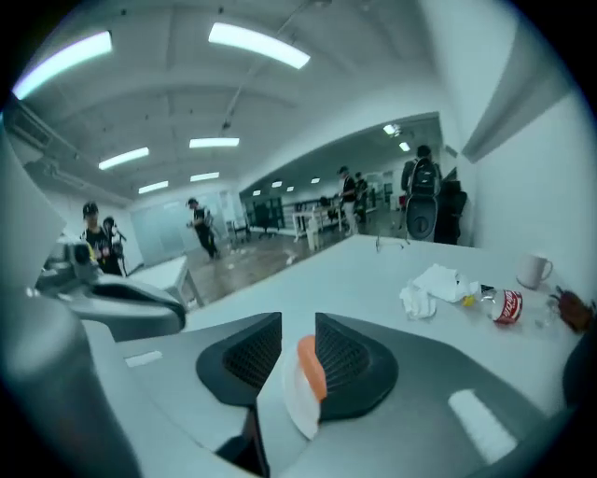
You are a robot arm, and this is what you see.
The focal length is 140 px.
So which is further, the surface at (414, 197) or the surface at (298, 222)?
For the surface at (414, 197) versus the surface at (298, 222), the deeper object is the surface at (298, 222).

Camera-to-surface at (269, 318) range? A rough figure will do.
Measured from the camera, the surface at (269, 318) is 0.09 meters away.

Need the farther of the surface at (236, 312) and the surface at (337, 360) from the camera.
Of the surface at (236, 312) and the surface at (337, 360), the more distant from the viewpoint is the surface at (236, 312).

